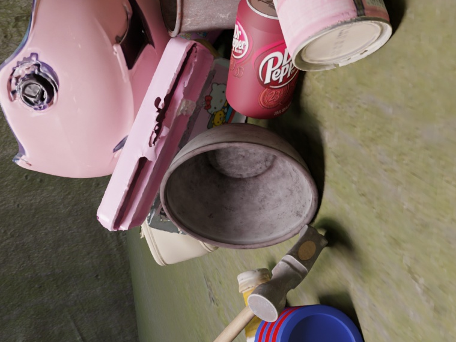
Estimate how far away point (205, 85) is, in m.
0.67
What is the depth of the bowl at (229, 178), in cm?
53.1
